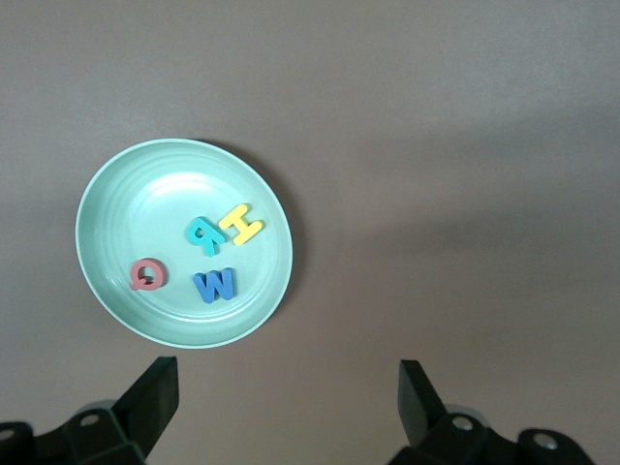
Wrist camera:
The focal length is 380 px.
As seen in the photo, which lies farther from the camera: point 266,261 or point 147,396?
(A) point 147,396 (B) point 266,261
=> (B) point 266,261
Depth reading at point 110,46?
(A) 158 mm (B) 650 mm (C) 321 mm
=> (C) 321 mm
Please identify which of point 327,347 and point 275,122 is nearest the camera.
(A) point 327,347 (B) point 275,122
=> (B) point 275,122
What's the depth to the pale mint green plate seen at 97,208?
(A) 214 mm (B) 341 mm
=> (B) 341 mm
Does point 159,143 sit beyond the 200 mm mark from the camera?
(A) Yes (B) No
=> (A) Yes
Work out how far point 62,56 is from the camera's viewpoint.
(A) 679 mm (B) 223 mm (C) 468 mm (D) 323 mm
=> (D) 323 mm
